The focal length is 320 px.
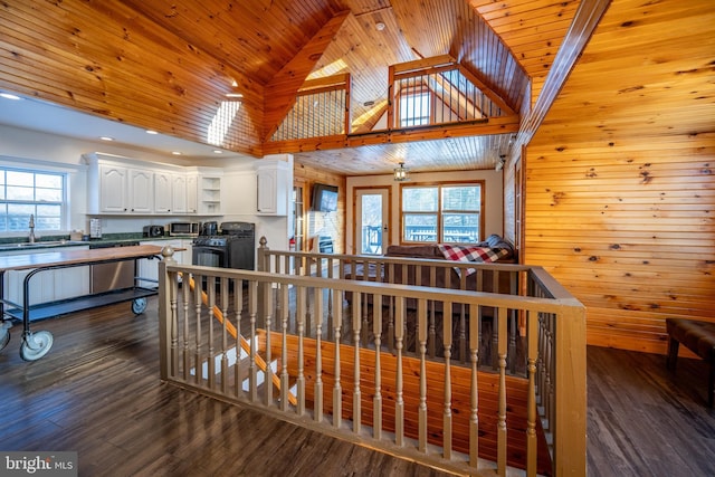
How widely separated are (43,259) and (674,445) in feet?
15.2

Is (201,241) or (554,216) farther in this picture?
(201,241)

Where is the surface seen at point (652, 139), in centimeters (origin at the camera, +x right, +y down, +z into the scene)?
(263, -88, 281)

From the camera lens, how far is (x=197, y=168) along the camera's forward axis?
18.2 feet

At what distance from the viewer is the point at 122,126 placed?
369 centimetres

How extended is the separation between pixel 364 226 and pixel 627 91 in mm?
6804

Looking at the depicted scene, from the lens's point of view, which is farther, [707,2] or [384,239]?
[384,239]

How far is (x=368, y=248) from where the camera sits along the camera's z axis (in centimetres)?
851

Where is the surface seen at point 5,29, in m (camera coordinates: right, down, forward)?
(-2.92, -1.73, 2.62)

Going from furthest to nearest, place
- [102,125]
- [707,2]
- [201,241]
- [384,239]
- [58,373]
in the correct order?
[384,239] → [201,241] → [102,125] → [58,373] → [707,2]

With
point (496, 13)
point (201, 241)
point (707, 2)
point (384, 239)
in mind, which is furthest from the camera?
point (384, 239)

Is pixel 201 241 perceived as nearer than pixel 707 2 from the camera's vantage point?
No

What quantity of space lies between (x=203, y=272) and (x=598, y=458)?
2.47m

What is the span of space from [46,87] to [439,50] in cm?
504

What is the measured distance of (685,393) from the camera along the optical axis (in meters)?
2.25

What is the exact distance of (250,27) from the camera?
13.7 feet

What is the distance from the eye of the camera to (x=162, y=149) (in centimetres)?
503

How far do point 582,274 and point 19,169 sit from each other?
21.9ft

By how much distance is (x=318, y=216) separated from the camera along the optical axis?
749 centimetres

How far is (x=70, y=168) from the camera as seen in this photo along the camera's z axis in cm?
439

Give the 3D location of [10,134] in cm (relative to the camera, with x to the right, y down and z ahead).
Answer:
(-419, -126, 382)

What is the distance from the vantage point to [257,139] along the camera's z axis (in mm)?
5258

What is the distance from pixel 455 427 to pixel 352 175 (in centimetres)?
683
